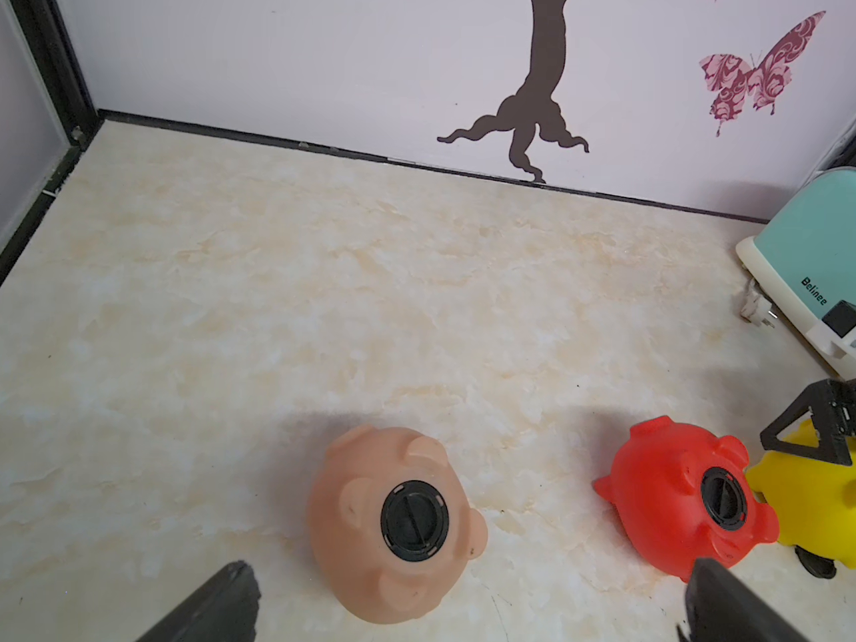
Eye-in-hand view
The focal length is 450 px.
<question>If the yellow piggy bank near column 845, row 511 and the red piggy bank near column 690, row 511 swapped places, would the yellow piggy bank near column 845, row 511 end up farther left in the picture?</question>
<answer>Yes</answer>
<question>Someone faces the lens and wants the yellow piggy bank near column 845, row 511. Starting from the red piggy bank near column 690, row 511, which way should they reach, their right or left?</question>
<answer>Left</answer>
